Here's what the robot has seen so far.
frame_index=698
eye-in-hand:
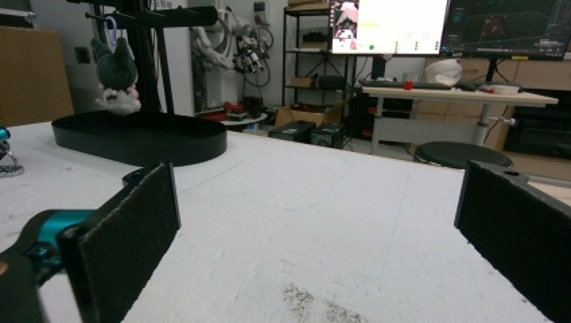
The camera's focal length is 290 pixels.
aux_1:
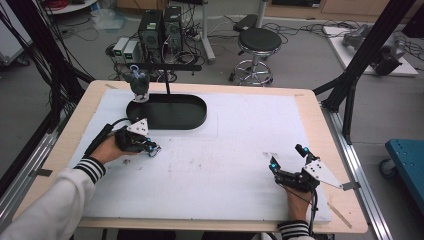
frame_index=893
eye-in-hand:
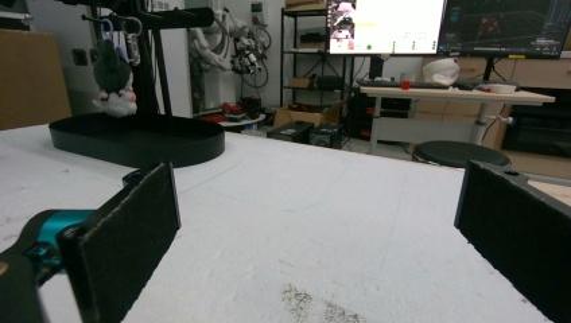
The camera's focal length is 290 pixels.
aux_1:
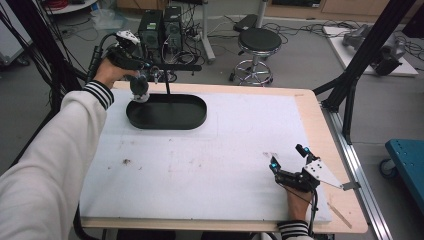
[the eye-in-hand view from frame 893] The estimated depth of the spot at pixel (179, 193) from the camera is 11.8in.
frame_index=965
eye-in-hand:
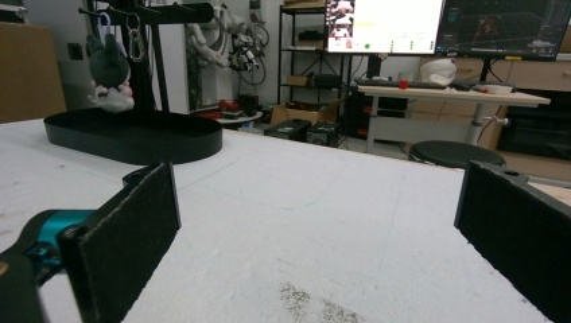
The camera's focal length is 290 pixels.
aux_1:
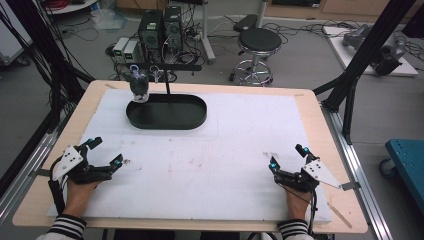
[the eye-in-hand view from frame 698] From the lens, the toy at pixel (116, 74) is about 17.8in away.
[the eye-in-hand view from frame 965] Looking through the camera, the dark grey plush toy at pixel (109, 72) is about 18.3in away.
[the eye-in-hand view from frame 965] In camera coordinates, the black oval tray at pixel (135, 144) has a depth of 13.7in.
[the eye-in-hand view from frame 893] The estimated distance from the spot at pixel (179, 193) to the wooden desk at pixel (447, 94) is 50.4in.
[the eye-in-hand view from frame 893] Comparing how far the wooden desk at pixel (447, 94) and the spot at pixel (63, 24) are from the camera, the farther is the spot at pixel (63, 24).
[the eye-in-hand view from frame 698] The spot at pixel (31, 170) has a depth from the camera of 13.5in.
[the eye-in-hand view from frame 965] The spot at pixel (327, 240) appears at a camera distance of 8.9in.
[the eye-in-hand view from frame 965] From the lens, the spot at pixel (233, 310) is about 6.4in away.
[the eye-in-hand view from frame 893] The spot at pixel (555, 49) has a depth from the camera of 53.4in.
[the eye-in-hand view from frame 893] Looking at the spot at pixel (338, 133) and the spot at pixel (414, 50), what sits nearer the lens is the spot at pixel (414, 50).
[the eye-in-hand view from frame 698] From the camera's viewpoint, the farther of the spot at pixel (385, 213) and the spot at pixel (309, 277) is the spot at pixel (385, 213).
